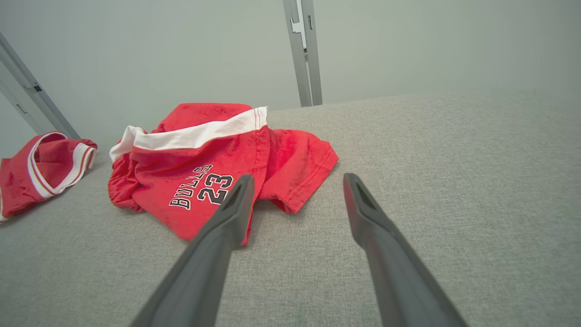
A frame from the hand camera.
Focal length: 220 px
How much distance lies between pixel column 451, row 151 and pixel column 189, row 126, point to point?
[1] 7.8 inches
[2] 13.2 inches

2

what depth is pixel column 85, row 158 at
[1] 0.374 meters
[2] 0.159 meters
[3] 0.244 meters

1

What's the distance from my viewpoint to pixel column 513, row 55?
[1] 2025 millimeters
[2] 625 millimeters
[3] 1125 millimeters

2

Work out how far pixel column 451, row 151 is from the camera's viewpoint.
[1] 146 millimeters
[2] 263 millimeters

2

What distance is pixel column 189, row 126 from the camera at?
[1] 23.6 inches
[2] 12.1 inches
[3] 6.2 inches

2

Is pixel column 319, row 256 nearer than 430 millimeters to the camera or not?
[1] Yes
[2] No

1

